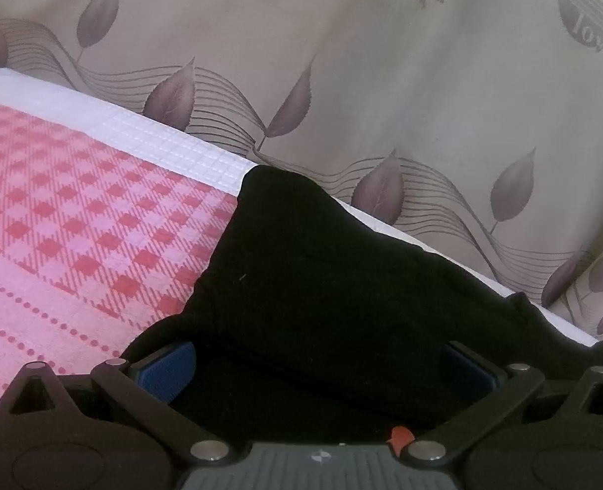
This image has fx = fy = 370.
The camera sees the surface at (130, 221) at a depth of 0.228 metres.
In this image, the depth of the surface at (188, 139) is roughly 0.339 metres.
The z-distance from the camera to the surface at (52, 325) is 0.147 metres.
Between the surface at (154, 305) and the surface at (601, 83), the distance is 0.453 metres.
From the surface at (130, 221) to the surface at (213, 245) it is 0.059 metres.
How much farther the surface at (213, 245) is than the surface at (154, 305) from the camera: 0.059 metres.
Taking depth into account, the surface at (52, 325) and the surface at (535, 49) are 0.428 metres apart.
